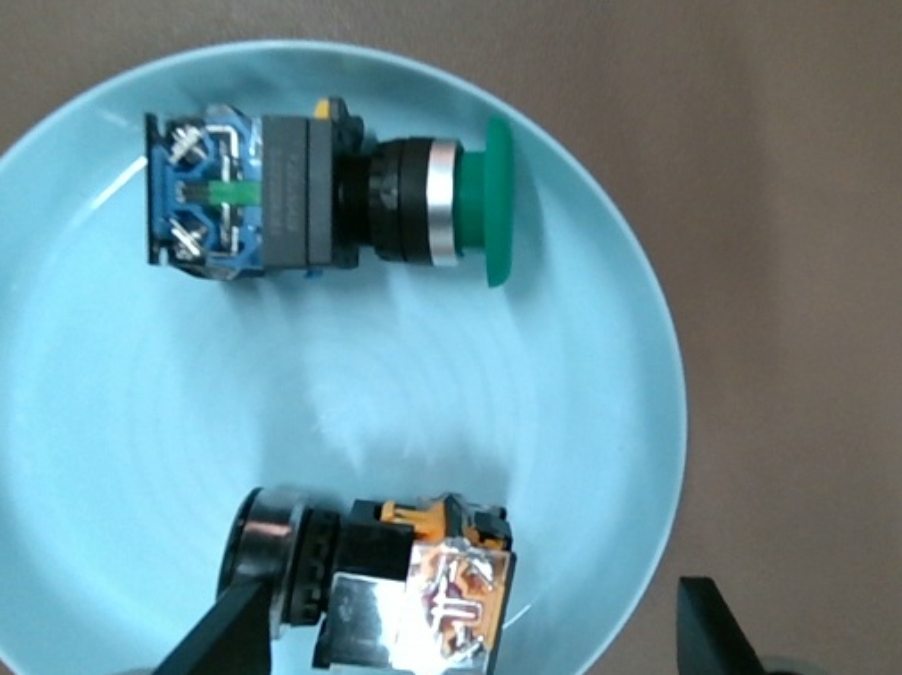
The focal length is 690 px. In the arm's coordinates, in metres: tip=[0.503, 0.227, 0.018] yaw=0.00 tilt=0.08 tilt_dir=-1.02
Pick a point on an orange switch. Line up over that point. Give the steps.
Orange switch: at (380, 585)
Where the gripper would land: (477, 594)
Offset right in the picture ≈ -0.023 m
Offset up in the picture ≈ 0.005 m
Picture right, in the arm's axes = (cos(yaw), sin(yaw)) = (cos(0.00), sin(0.00)) = (1.000, 0.000)
Picture up, in the arm's axes = (-sin(yaw), cos(yaw)) = (0.000, 1.000)
Move = offset right × picture right + offset up × picture up = -0.023 × (1.000, 0.000) + 0.005 × (0.000, 1.000) = (-0.023, 0.005) m
Goal = tip + move = (0.503, 0.227) + (-0.023, 0.005) = (0.480, 0.232) m
Length of the move = √((-0.023)² + 0.005²) = 0.024 m
Already lined up (within 0.02 m)? 0.024 ≥ 0.02, so no
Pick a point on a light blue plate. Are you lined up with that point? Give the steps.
Light blue plate: at (106, 433)
Where the gripper would land: (477, 594)
Offset right in the picture ≈ -0.097 m
Offset up in the picture ≈ 0.035 m
Picture right, in the arm's axes = (cos(yaw), sin(yaw)) = (cos(0.00), sin(0.00)) = (1.000, 0.000)
Picture up, in the arm's axes = (-sin(yaw), cos(yaw)) = (0.000, 1.000)
Move = offset right × picture right + offset up × picture up = -0.097 × (1.000, 0.000) + 0.035 × (0.000, 1.000) = (-0.097, 0.035) m
Goal = tip + move = (0.503, 0.227) + (-0.097, 0.035) = (0.406, 0.262) m
Length of the move = √((-0.097)² + 0.035²) = 0.103 m
Lined up (within 0.02 m)? 0.103 ≥ 0.02, so no
